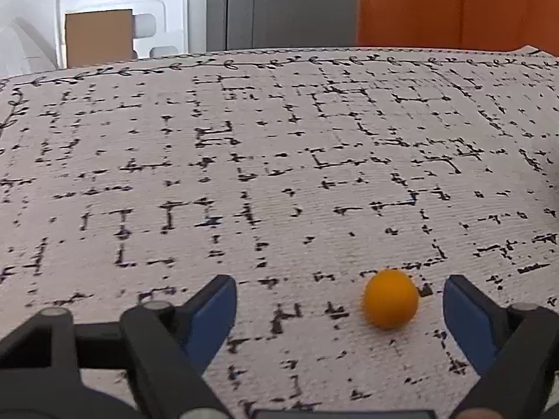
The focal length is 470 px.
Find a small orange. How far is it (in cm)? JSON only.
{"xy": [391, 298], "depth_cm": 18.5}
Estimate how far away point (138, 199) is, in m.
0.234
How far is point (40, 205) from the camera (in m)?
0.220
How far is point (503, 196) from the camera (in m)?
0.274
